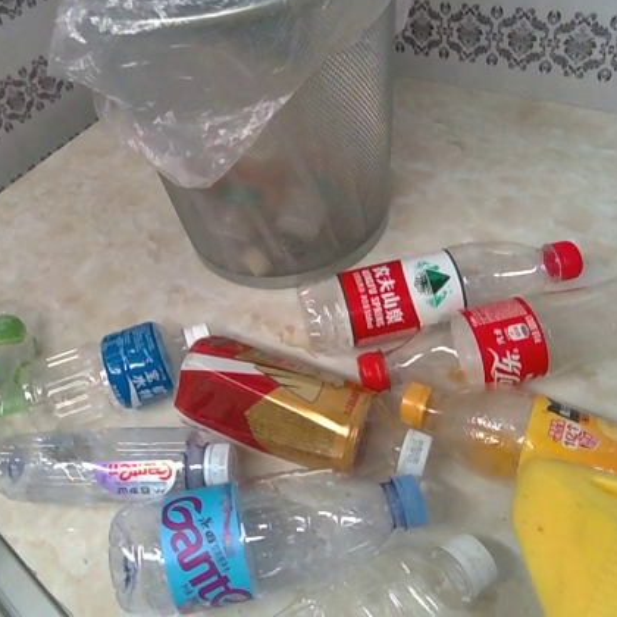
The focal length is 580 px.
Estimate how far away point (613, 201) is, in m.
0.54
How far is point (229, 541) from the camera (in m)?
0.34
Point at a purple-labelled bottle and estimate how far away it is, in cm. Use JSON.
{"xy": [110, 470], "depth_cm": 40.7}
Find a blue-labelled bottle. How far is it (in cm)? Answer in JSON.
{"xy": [125, 363], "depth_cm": 46.2}
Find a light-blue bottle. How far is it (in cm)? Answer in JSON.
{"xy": [197, 557], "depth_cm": 33.6}
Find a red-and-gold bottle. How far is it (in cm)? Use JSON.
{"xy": [272, 404], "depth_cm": 39.8}
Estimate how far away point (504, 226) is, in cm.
54.8
